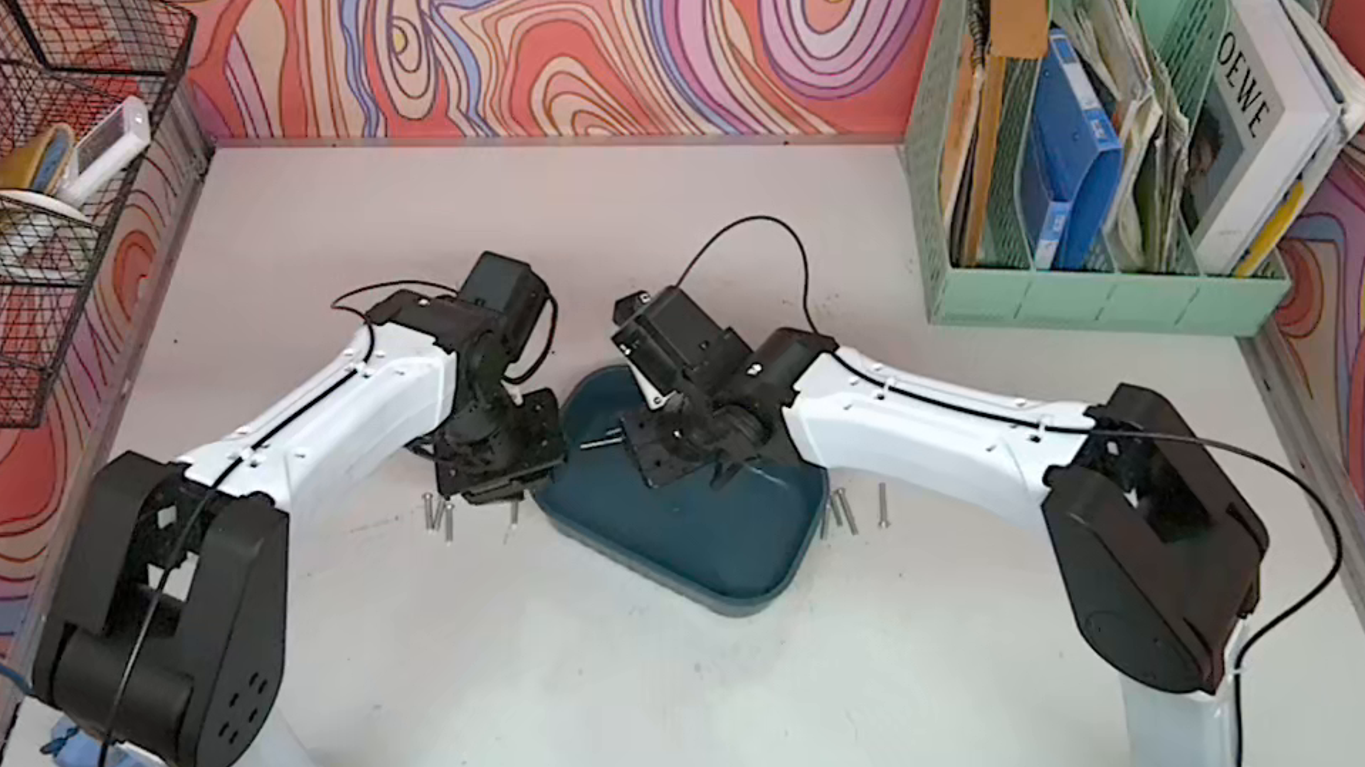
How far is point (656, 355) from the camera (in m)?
0.729
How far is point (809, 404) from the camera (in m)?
0.627
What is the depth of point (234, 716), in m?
0.465
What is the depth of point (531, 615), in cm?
88.9
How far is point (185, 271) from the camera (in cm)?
112.1
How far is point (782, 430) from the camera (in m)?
0.646
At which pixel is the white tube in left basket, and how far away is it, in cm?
(106, 151), 75.6 cm
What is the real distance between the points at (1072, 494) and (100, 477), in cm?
45.3
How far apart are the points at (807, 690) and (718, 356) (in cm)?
31.6
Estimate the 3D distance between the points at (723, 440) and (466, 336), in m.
0.175
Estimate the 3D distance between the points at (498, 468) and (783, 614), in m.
0.285
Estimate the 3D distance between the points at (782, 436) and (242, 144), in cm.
86.7
